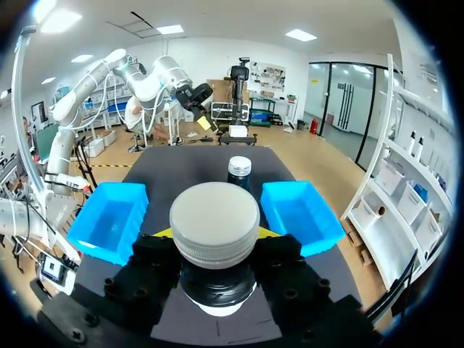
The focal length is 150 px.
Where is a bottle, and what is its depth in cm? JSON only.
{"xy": [239, 163], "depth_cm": 26.2}
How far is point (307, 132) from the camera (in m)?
3.76
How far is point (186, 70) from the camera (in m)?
3.44
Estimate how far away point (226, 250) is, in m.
0.06
